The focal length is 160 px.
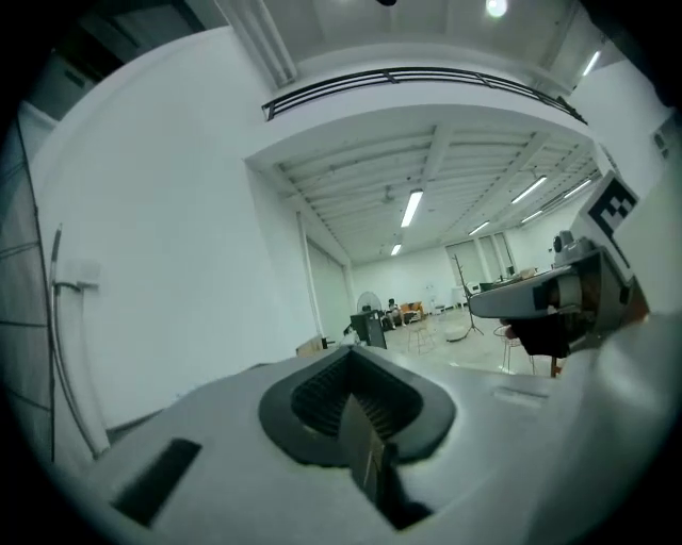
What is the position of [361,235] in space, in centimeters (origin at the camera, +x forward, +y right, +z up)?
(410.2, 43.6, 91.1)

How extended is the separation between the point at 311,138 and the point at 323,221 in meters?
1.927

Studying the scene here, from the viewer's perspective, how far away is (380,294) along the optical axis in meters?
5.448

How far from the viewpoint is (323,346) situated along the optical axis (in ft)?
5.670

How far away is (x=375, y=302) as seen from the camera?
3.548 meters

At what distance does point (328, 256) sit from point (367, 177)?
7.876 ft

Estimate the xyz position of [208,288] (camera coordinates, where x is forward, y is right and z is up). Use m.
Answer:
(0.682, -0.703, -0.094)

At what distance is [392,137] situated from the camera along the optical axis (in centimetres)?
144.4

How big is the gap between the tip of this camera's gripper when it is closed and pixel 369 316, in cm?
273.3

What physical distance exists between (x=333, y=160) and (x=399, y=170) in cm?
96.1

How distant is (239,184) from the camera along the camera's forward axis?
1.041 meters

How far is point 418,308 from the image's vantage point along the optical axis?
5.165 meters

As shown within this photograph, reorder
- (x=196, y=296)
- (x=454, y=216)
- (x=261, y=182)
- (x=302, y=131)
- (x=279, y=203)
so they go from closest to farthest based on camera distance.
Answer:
(x=196, y=296) < (x=302, y=131) < (x=261, y=182) < (x=279, y=203) < (x=454, y=216)

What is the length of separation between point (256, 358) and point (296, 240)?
149.0cm

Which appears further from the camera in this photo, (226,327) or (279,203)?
(279,203)

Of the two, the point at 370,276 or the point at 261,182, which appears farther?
the point at 370,276

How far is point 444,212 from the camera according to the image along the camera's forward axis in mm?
3530

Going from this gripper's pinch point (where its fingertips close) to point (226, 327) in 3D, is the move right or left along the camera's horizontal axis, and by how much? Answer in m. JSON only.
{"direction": "left", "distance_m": 0.653}

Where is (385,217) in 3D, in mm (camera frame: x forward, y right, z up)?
(3352, 874, 1158)

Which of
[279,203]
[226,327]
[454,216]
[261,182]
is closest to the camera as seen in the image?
[226,327]

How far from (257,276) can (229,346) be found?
541mm

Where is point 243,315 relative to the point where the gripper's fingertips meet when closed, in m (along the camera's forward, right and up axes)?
(0.774, -0.636, -0.225)

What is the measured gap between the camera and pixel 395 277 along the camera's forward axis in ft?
17.900

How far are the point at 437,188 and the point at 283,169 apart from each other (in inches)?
101.33

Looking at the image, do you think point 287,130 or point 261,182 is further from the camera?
point 261,182

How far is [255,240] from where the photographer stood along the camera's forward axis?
1166 mm

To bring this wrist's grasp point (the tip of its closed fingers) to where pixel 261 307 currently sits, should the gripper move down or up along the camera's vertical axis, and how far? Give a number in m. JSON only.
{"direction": "down", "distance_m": 0.210}
